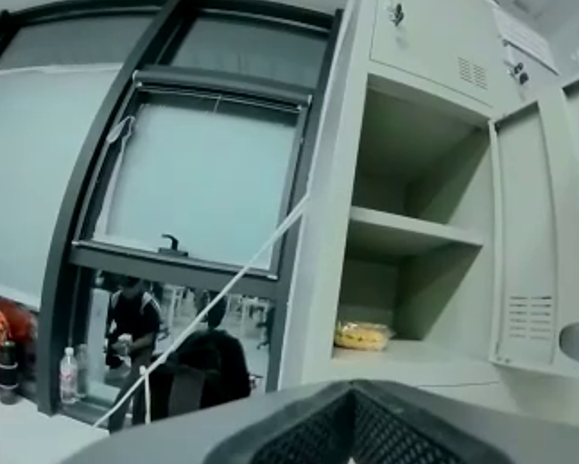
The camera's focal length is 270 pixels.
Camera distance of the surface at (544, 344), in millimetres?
224 millimetres
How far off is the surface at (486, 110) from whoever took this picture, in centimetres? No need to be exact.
38 centimetres
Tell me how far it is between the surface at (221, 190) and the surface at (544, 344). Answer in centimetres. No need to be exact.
113 centimetres
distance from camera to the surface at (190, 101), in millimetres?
1230 millimetres
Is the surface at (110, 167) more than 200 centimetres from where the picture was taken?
no
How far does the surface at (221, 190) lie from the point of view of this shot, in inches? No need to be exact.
45 inches
